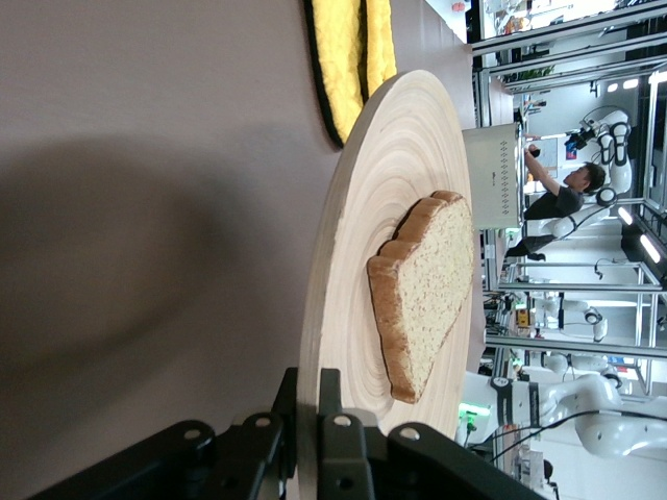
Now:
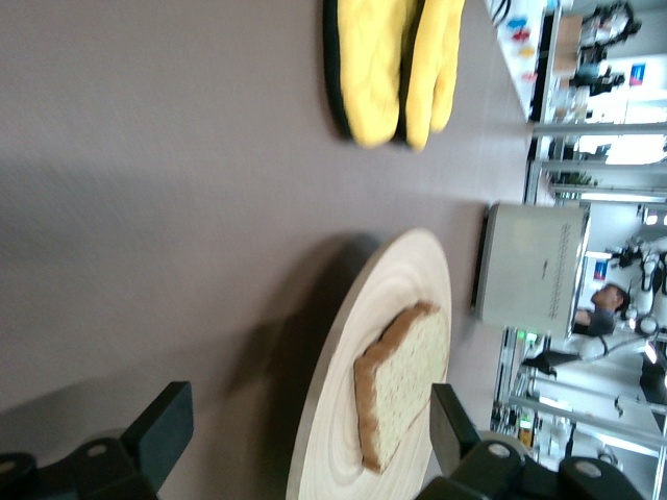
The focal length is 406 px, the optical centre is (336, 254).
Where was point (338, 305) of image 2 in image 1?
hidden
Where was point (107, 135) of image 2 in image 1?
[261, 201]
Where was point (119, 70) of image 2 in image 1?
[258, 173]
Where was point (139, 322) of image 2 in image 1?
[285, 274]
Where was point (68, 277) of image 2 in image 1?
[264, 262]
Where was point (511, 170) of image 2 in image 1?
[458, 96]
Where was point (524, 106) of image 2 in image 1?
[460, 33]
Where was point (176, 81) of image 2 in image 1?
[274, 166]
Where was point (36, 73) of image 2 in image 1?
[242, 189]
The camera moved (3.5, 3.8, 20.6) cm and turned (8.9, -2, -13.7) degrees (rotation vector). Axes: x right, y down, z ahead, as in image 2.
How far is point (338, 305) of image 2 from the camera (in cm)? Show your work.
In image 1: hidden, so can't triangulate
Depth by eye ≈ 30.8 cm
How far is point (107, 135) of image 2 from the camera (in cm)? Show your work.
In image 1: (261, 201)
Lens distortion: small
Without the rotation = (261, 201) rotated by (-8.9, 2, 13.7) degrees = (283, 250)
Disparity in x = 283 - 107 = 176 px
Pixels from centre = 283 - 336 = -53 px
Depth = (focal length · move right - pixels from centre · move ahead) / disparity = (406 · 3.5 - (-53) · 20.6) / 176 = (1421 - (-1091.8)) / 176 = 2512.8 / 176 = 14.3 cm
